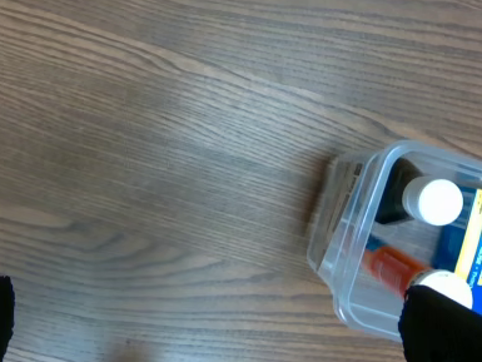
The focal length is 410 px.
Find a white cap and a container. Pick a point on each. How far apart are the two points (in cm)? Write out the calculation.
White cap: pixel (433, 196), depth ~ 25.2 cm
Container: pixel (344, 224), depth ~ 28.3 cm
Offset across the image ~ 5.1 cm
Depth offset = 28.3 - 25.2 = 3.1 cm
Straight-line distance = sqrt(offset across the image**2 + depth offset**2) = sqrt(5.1**2 + 3.1**2) = 6.0 cm
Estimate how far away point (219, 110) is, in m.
0.352
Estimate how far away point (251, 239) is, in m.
0.361
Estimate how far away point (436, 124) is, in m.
0.373
